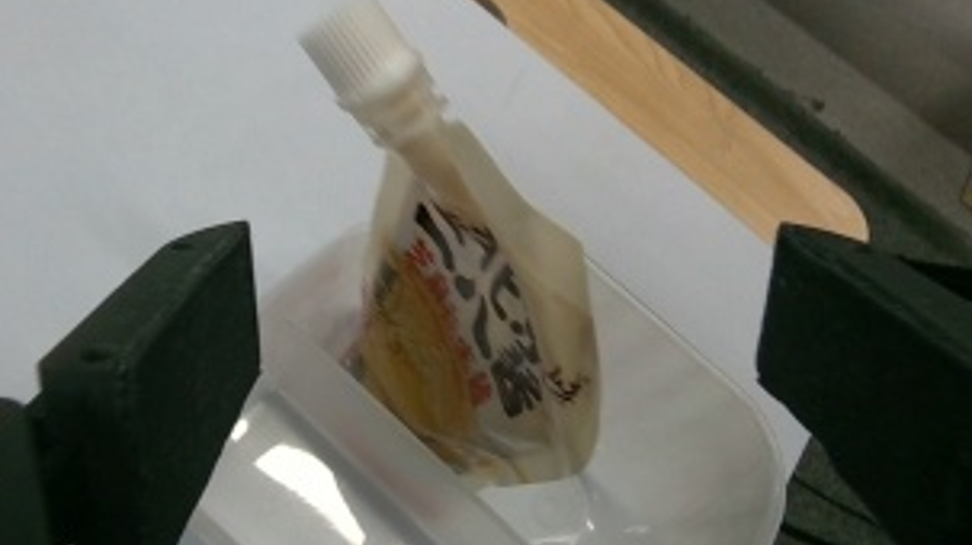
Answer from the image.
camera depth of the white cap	13 centimeters.
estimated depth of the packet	17 centimeters.
